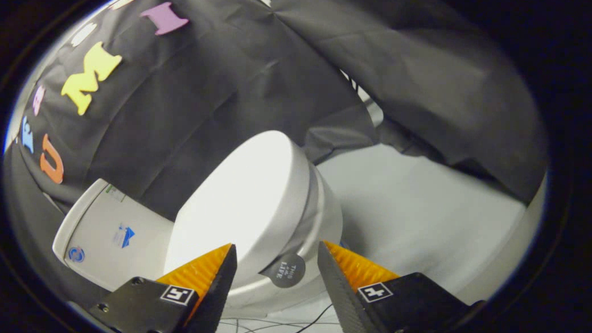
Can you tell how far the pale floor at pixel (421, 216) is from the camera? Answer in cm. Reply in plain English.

The estimated depth of the pale floor at pixel (421, 216) from the camera is 46 cm.

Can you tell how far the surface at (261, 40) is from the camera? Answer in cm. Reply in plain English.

The estimated depth of the surface at (261, 40) from the camera is 63 cm.

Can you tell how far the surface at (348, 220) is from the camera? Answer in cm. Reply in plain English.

The estimated depth of the surface at (348, 220) from the camera is 64 cm.

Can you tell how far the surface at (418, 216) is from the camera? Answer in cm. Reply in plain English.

The estimated depth of the surface at (418, 216) from the camera is 47 cm.

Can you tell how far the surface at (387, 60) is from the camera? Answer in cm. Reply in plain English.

The estimated depth of the surface at (387, 60) from the camera is 39 cm.

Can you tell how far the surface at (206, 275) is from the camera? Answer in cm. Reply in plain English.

The estimated depth of the surface at (206, 275) from the camera is 8 cm.

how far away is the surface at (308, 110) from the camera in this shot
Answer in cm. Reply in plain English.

From where the picture was taken, the surface at (308, 110) is about 91 cm away.

